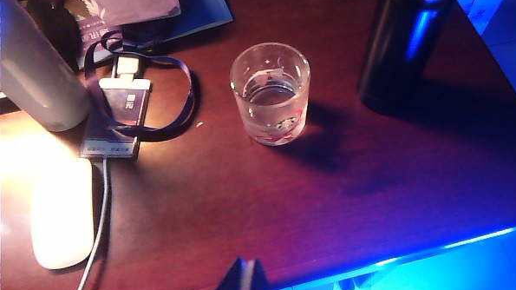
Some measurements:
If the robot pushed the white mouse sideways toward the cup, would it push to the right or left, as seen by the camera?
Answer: Right
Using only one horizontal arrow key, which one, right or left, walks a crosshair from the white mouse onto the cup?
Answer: Right
